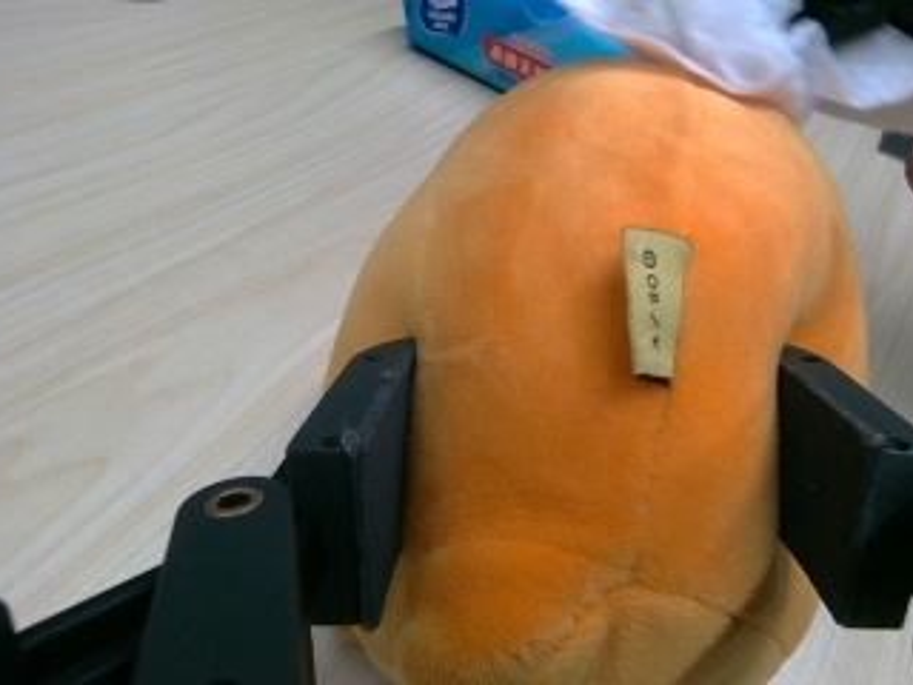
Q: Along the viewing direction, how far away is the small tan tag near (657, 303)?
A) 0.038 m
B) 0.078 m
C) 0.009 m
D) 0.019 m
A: B) 0.078 m
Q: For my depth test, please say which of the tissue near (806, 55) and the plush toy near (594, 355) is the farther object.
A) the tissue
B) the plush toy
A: A) the tissue
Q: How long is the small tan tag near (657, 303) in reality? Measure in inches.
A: 0.8 in
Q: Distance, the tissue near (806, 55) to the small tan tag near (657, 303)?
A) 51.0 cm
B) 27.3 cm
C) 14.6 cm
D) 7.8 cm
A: D) 7.8 cm
